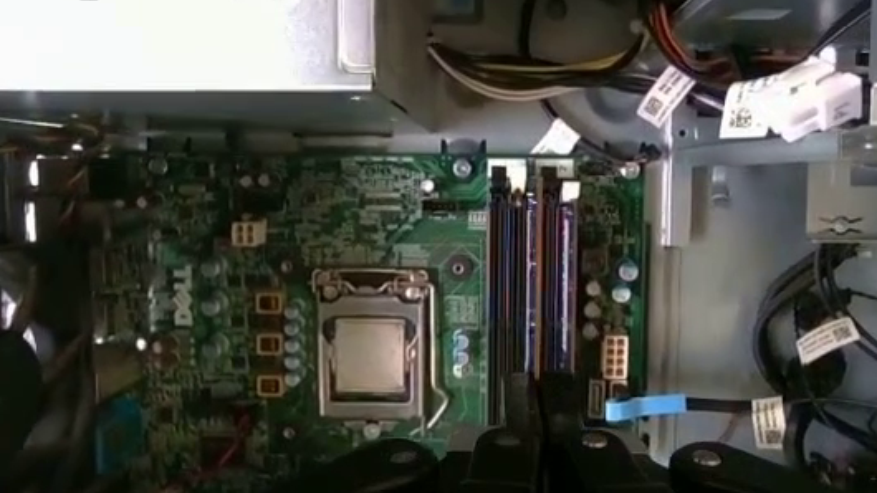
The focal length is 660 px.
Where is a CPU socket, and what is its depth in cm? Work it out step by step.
Location: (374, 311)
Edge pixels: (373, 270), (373, 419)
Apparent span = 419 - 270 = 149 px
Actual span ~ 6.6 cm
Distance from the camera = focal length * actual span / apparent span = 660 * 6.6 / 149 = 29.2 cm
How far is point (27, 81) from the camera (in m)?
0.140
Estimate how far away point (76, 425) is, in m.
0.232
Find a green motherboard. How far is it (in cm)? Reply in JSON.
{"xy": [297, 301], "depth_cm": 28.5}
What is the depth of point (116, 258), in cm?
28.6
